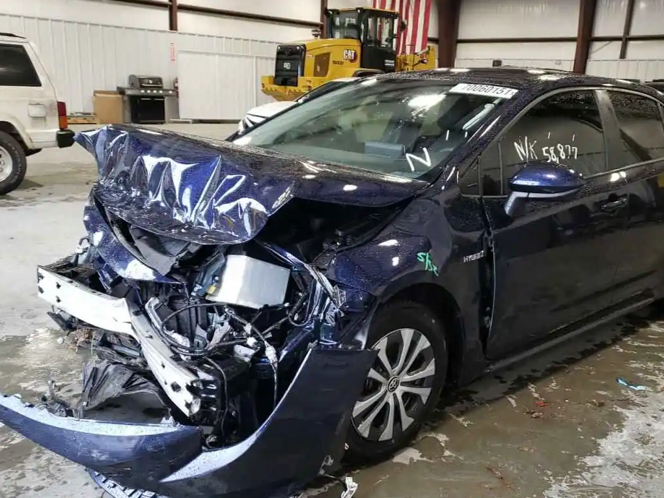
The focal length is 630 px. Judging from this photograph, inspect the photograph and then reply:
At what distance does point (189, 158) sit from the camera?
232cm

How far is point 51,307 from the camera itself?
410cm

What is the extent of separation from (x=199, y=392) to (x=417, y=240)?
0.95 m

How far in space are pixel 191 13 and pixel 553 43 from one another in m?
12.4

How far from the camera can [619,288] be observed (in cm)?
347

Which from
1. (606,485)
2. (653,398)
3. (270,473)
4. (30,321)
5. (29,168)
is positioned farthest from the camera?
(29,168)

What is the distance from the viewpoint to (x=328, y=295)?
211 cm

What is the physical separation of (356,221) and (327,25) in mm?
13743

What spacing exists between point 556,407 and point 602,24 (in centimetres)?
2071

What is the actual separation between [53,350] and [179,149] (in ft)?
5.65

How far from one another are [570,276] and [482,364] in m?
0.69

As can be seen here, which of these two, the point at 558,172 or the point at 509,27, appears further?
the point at 509,27

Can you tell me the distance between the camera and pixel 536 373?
11.2 feet

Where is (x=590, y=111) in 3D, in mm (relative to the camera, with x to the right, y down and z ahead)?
(1350, -716, 3277)

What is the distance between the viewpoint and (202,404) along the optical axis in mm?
1942

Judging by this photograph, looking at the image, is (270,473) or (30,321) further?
(30,321)

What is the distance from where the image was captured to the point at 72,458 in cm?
205

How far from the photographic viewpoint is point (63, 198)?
7.70 m

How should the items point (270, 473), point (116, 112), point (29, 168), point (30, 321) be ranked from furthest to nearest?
point (116, 112) > point (29, 168) > point (30, 321) > point (270, 473)

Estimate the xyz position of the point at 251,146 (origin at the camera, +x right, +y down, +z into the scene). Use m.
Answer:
(-0.41, -0.52, 3.24)

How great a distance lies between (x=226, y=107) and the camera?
55.4ft

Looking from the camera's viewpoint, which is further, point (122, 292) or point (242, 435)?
point (122, 292)

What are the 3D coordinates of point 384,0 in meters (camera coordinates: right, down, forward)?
(1.45, -6.86, 17.58)
